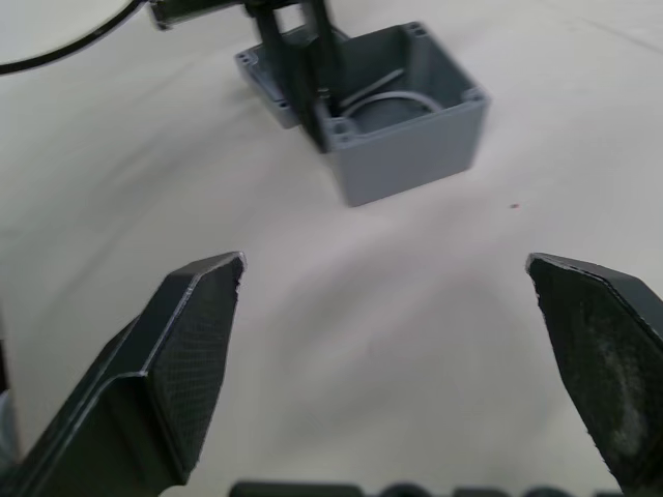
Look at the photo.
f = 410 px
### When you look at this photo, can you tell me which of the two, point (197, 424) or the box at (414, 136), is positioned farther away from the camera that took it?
the box at (414, 136)

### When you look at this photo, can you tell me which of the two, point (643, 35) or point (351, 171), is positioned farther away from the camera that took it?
point (643, 35)

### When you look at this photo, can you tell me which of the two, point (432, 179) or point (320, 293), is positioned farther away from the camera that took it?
point (432, 179)

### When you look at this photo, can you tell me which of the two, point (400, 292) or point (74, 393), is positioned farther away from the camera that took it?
point (400, 292)

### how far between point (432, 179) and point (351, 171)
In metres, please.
around 0.047 m

